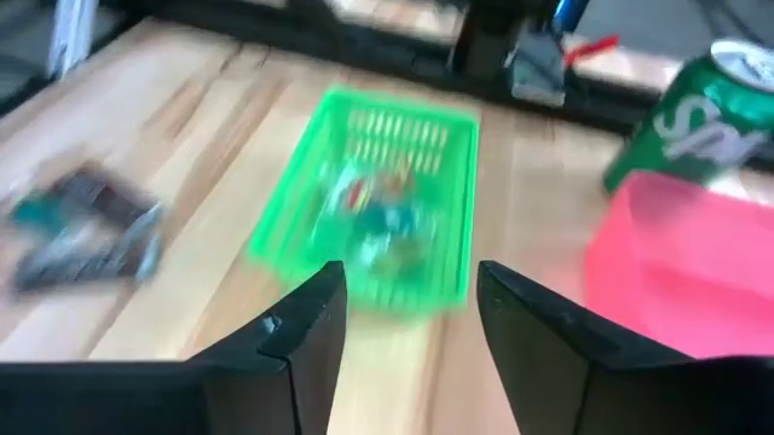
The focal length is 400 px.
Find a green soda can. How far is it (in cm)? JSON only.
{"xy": [714, 109], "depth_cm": 23.5}
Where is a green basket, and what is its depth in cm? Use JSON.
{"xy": [381, 198], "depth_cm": 27.2}
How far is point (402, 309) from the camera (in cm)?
22.4
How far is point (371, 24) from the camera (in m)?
0.411
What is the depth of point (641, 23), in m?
2.541
